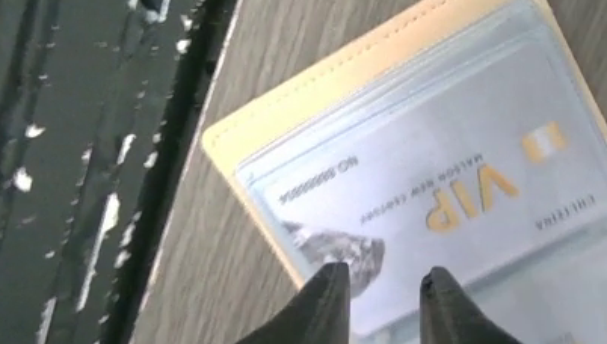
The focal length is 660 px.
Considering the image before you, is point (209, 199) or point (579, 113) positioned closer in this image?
point (579, 113)

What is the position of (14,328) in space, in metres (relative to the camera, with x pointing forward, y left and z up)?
(0.226, 0.093, -0.052)

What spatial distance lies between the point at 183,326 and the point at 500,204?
10.8 centimetres

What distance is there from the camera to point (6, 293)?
224 millimetres

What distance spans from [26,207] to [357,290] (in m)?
0.107

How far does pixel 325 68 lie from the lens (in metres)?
0.185

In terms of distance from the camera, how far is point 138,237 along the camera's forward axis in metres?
0.213

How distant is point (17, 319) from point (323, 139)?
12.1 centimetres

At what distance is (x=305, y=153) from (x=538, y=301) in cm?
8.0

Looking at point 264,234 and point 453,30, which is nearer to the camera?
point 453,30

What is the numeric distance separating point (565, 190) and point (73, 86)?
147 mm

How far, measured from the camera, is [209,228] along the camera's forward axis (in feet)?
0.681

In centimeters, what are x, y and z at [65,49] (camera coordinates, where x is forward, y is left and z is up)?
(20.5, 6.9, 3.6)

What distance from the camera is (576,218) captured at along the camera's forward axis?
17.6 cm

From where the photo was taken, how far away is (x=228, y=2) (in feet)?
0.640

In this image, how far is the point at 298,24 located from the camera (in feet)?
0.627

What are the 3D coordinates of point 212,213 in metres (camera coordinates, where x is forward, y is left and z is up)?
(0.206, 0.027, -0.013)

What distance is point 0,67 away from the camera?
0.209m

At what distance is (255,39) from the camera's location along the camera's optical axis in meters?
0.194

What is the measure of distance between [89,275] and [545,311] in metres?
0.143

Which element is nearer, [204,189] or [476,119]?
[476,119]
